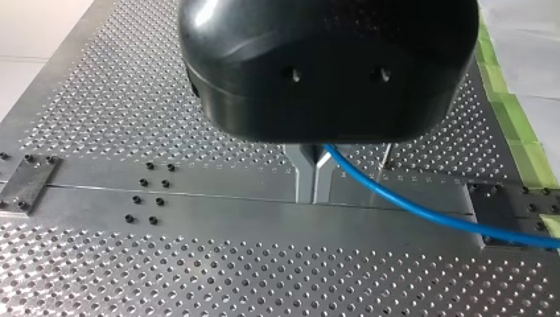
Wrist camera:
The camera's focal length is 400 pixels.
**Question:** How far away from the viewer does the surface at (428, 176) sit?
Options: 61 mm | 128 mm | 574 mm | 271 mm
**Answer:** 574 mm

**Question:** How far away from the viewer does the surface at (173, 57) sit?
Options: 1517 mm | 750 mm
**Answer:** 750 mm

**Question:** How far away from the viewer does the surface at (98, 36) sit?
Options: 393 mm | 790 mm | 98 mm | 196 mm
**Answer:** 790 mm

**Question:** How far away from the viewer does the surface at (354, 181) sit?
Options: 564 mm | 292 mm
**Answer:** 564 mm

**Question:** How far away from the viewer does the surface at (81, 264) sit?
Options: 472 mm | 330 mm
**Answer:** 472 mm

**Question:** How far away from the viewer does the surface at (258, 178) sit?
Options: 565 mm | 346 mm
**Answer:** 565 mm

